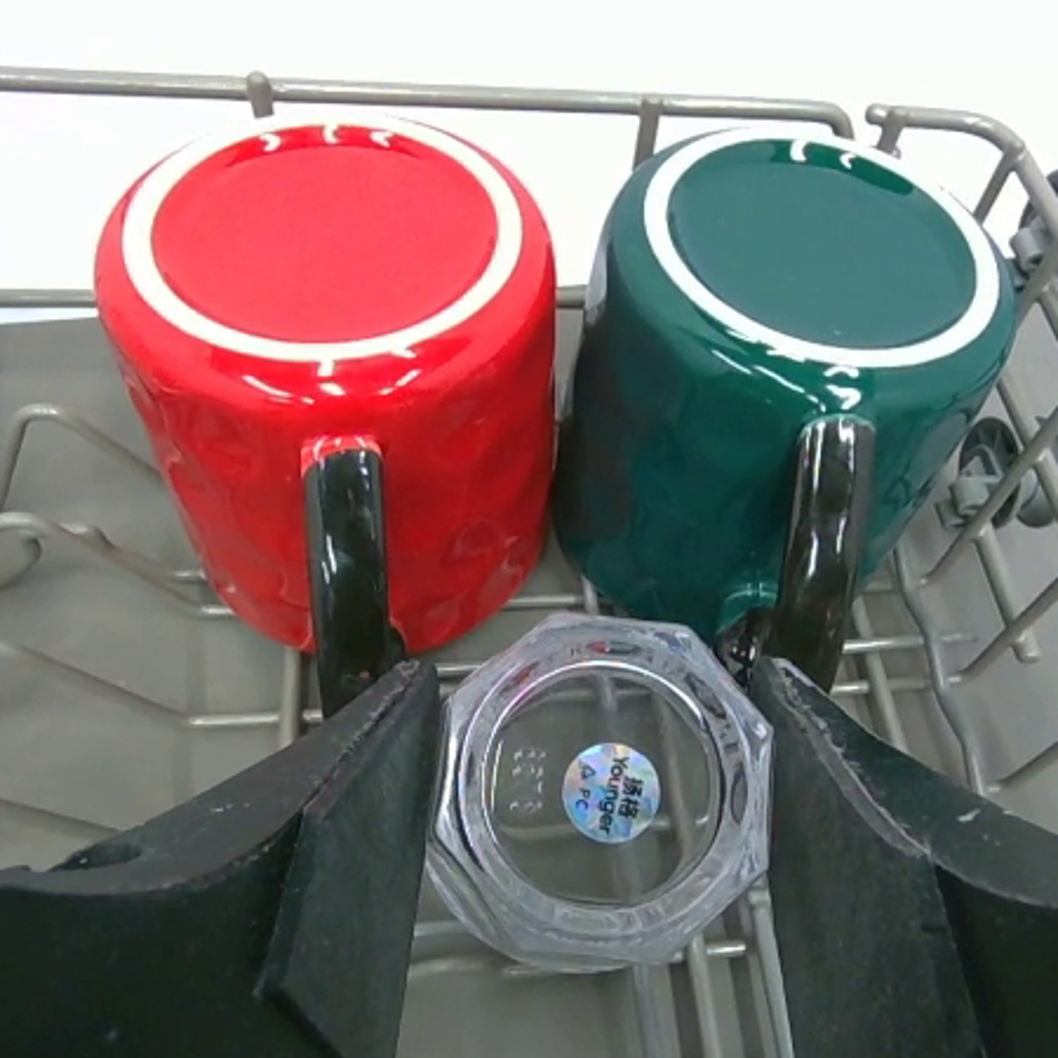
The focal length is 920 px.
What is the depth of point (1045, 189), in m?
0.197
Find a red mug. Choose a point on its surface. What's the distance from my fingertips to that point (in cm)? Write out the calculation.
Where the fingertips would meet: pixel (594, 684), depth ≈ 14.9 cm
Red mug: pixel (330, 377), depth ≈ 14.9 cm
Ahead = object depth - fingertip depth = 14.9 - 14.9 = 0.0 cm
Right of the fingertips ≈ -4.3 cm
Down from the fingertips ≈ -5.0 cm
Distance = √(ahead² + right² + down²) = √(0.0² + (-4.3)² + (-5.0)²) = 6.6 cm
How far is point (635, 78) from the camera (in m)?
0.273
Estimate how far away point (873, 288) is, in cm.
16.9
